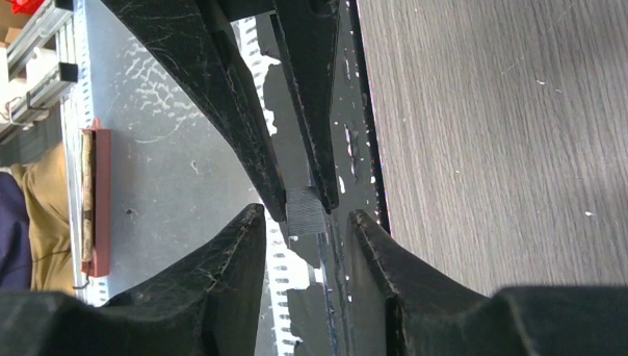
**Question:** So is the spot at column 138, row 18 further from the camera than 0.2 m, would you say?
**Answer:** No

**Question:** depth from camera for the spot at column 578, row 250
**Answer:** 24.9 cm

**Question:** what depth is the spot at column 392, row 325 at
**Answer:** 6.1 cm

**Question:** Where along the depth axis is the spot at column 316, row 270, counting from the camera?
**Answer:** 37.4 cm

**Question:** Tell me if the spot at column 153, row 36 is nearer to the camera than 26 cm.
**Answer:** Yes

